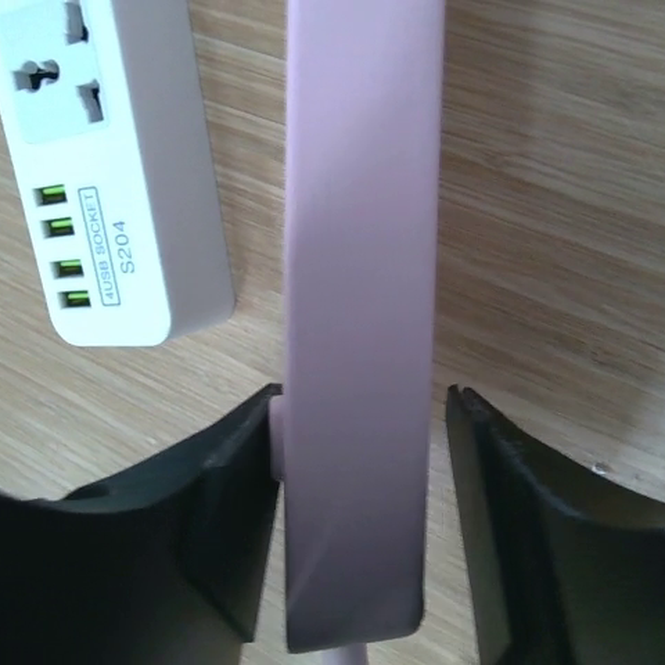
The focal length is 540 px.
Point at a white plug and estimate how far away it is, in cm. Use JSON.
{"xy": [96, 82], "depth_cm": 14.2}
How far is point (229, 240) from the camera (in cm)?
17.5
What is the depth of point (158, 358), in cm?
19.9
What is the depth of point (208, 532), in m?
0.082
